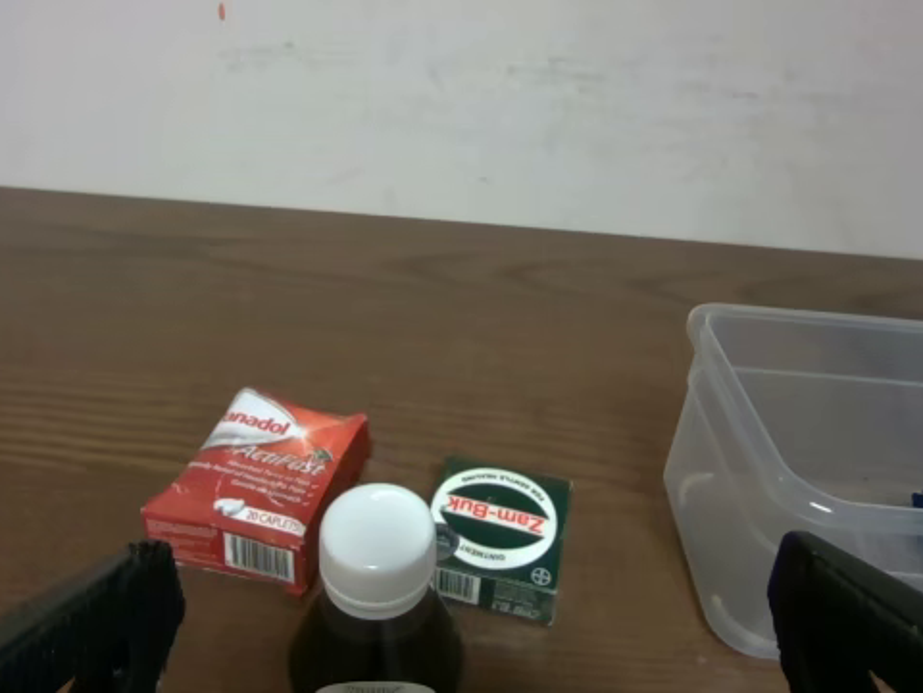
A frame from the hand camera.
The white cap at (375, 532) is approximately 2.9 cm in width.
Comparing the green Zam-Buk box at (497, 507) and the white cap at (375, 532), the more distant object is the green Zam-Buk box.
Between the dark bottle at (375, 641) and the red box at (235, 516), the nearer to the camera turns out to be the dark bottle.
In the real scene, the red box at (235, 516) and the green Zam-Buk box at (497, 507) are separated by 11.1 cm, point to point.
